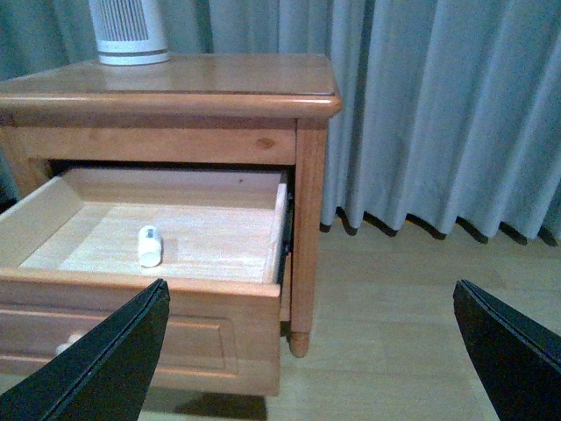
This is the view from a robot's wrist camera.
Which is closer: the bottle, the drawer? Answer: drawer
Before I do anything, I need to know how wide the bottle is. (in millimeters) A rough figure will do. Just the number. Answer: 28
